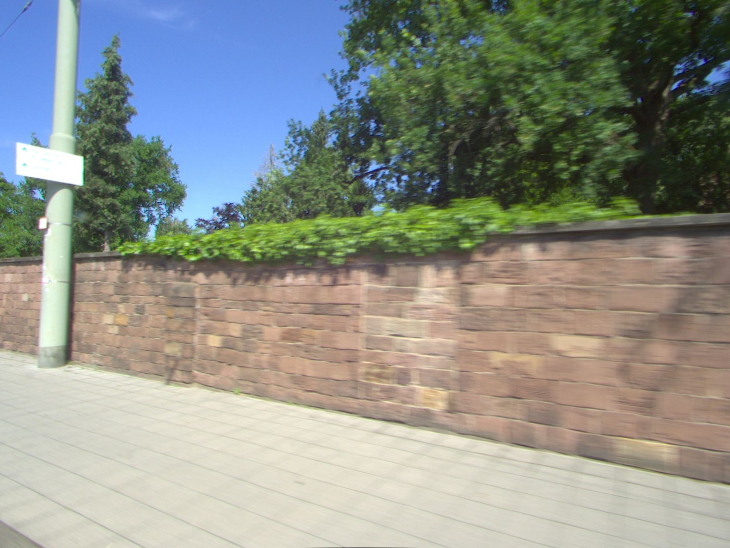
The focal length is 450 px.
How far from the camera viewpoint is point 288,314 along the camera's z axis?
18.1ft

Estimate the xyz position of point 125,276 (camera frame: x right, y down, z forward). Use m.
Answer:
(-4.00, 0.05, 7.41)

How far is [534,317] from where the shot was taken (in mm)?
4041

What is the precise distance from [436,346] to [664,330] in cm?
191

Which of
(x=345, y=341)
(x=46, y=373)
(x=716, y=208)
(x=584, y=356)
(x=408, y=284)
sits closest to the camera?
(x=584, y=356)

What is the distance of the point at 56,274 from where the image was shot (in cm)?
855

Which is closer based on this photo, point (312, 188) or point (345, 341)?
point (345, 341)

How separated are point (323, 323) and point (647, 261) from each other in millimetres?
3247

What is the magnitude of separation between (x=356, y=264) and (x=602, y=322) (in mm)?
2505

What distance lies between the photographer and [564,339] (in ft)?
12.8

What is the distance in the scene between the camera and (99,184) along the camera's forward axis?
18.6 meters

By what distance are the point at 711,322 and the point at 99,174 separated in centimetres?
2185

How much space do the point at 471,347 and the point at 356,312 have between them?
53.6 inches

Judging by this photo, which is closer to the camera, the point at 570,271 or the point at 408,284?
the point at 570,271

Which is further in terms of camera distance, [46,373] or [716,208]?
[716,208]

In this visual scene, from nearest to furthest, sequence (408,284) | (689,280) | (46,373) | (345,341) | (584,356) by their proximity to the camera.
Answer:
1. (689,280)
2. (584,356)
3. (408,284)
4. (345,341)
5. (46,373)

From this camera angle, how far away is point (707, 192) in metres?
19.6

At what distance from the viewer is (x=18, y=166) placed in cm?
775

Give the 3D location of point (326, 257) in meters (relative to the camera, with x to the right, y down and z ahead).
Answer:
(-0.45, -0.18, 5.24)

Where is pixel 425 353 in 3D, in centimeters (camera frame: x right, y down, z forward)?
(61, 77, 452)

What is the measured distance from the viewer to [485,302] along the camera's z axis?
14.0ft

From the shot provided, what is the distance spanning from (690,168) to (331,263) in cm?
2147

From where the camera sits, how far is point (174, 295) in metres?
6.73
